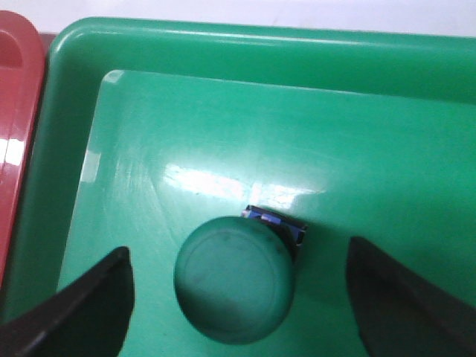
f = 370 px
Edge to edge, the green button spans 37 millimeters.
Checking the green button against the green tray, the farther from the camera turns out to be the green tray.
